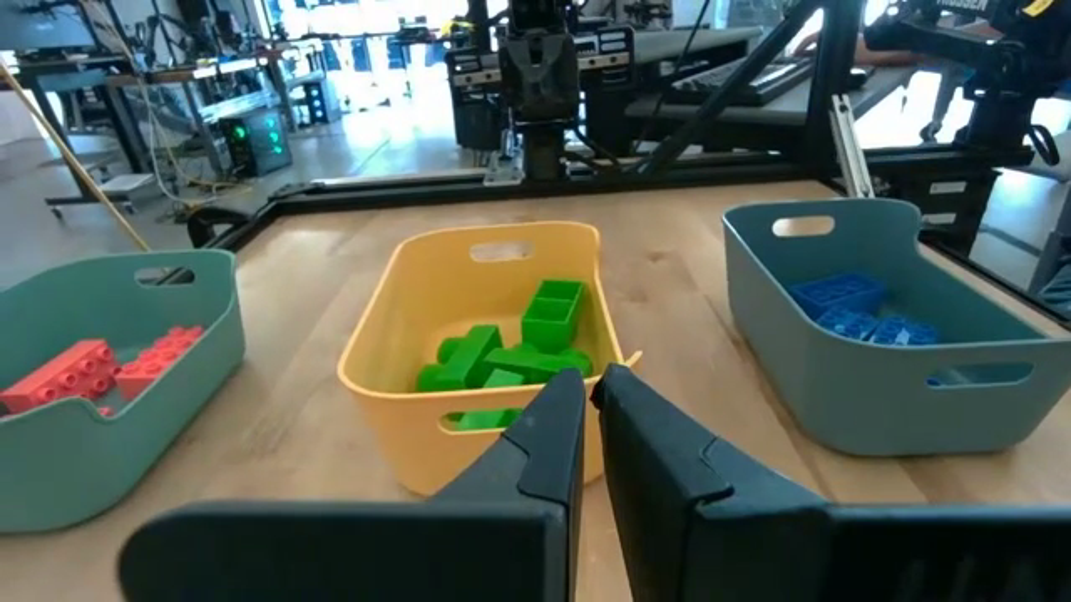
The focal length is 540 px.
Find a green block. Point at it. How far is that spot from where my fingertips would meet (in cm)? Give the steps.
Where the fingertips would meet: at (590, 401), depth ≈ 11.0 cm
Green block: at (553, 315), depth ≈ 37.6 cm
Ahead = object depth − fingertip depth = 37.6 − 11.0 = 26.6 cm
Right of the fingertips ≈ -0.1 cm
Down from the fingertips ≈ -1.3 cm
Straight-line distance = √(ahead² + right² + down²) = √(26.6² + (-0.1)² + (-1.3)²) = 26.6 cm
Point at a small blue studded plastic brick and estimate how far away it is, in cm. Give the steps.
Pixel: (897, 331)
Edges: (874, 331), (936, 331)
Size in the image = 936 − 874 = 62 px
Real size ≈ 3.9 cm
Depth = focal length × real size / size in the image = 540 × 3.9 / 62 = 34.0 cm
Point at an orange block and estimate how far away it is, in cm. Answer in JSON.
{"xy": [79, 370], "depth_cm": 35.3}
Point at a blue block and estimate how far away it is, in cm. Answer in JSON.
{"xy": [849, 291], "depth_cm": 39.2}
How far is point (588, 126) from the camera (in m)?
0.96
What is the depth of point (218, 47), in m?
4.45
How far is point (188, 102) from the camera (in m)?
4.18
